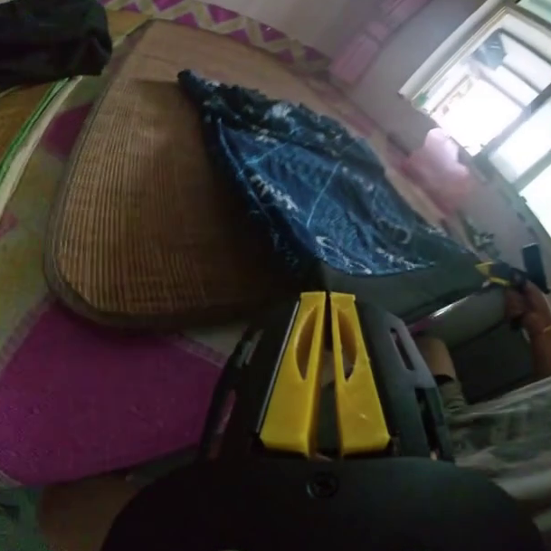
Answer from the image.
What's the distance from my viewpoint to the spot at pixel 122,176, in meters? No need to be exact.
I'd estimate 0.33 meters.
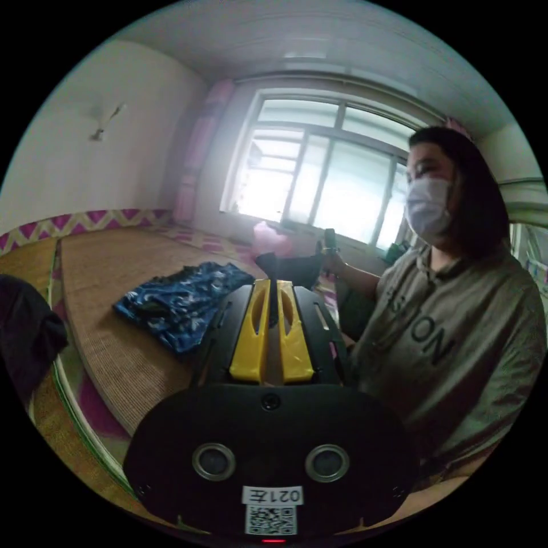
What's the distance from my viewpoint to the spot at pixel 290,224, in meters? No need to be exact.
I'd estimate 1.95 meters.
